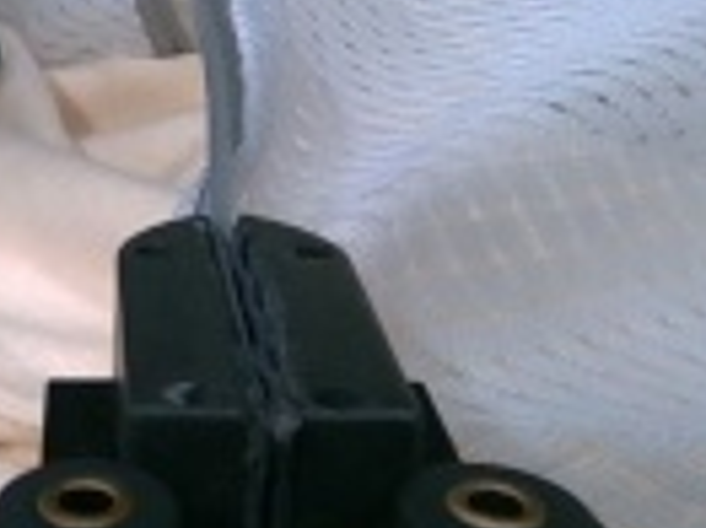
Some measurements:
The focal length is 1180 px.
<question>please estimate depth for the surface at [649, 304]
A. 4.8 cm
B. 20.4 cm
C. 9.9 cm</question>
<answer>B.</answer>
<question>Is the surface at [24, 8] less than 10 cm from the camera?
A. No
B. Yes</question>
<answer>A.</answer>
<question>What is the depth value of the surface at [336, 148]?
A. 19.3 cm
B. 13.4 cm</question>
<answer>A.</answer>
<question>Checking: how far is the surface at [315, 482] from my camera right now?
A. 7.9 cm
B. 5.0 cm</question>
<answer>A.</answer>
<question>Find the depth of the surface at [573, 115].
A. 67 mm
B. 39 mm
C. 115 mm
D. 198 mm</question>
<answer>D.</answer>
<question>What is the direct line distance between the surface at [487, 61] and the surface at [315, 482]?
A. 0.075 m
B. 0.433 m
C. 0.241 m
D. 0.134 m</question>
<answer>D.</answer>
